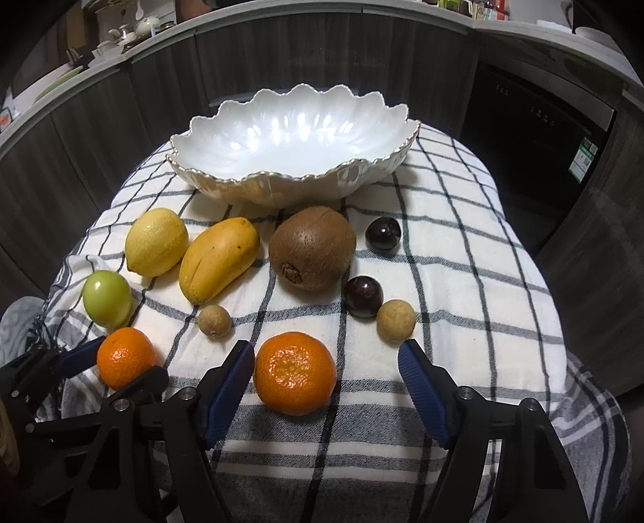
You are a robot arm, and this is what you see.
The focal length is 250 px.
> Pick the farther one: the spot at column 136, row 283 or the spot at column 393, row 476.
The spot at column 136, row 283.
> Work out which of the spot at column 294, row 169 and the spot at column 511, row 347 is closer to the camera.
The spot at column 511, row 347.
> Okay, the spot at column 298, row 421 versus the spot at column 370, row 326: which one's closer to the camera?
The spot at column 298, row 421.
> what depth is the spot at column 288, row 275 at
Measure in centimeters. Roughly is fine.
About 16cm.
